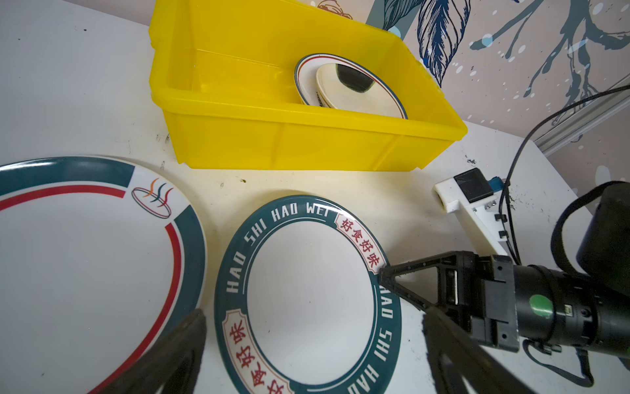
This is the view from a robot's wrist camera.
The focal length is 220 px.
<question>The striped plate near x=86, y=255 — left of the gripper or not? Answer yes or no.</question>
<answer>yes</answer>
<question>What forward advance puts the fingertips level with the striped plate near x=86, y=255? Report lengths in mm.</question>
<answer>74 mm</answer>
